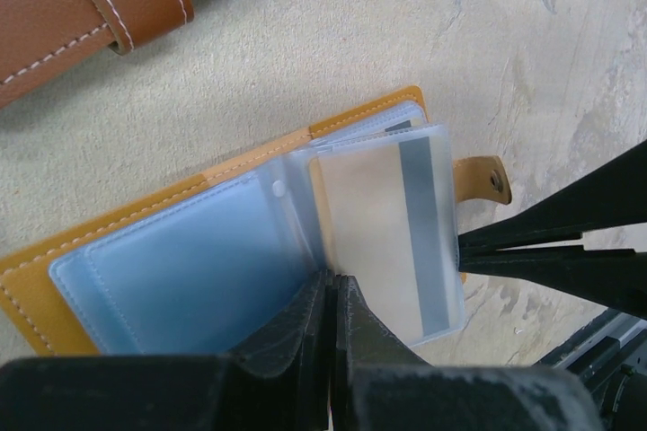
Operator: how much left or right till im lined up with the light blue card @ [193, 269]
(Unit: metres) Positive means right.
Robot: -0.043
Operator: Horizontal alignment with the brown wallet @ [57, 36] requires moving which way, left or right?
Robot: left
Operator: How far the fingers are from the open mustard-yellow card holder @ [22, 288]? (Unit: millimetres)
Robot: 92
